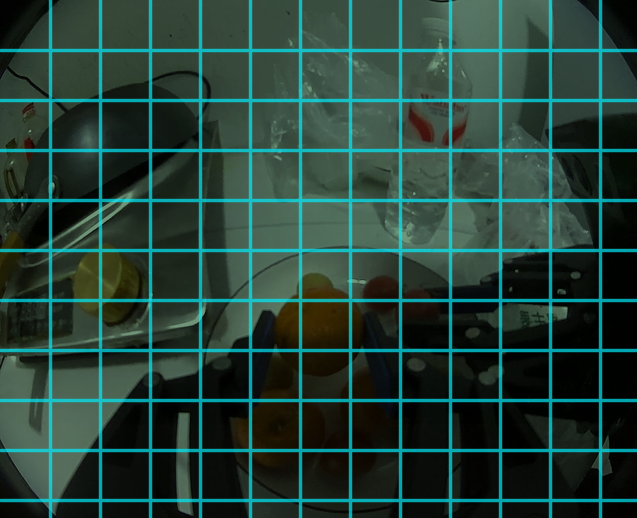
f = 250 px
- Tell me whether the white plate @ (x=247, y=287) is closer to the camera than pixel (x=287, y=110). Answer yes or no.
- Yes.
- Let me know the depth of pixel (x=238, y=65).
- 340 mm.
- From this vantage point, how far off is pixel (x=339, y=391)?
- 134 mm.
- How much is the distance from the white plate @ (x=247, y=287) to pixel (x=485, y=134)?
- 843 mm.
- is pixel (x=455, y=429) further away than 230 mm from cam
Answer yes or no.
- No.
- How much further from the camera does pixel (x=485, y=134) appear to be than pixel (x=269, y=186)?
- 245 mm.
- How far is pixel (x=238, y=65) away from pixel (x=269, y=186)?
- 273 mm.
